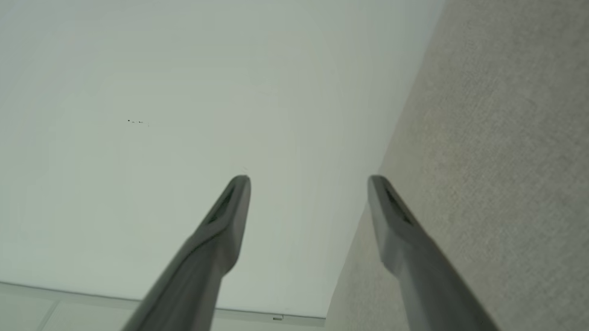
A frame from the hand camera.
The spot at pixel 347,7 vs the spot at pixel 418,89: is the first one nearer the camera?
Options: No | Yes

No

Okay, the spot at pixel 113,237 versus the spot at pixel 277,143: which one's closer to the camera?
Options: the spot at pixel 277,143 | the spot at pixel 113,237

the spot at pixel 277,143

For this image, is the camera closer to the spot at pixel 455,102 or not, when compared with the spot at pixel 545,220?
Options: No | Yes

No

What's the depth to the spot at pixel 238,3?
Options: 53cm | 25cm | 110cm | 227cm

53cm

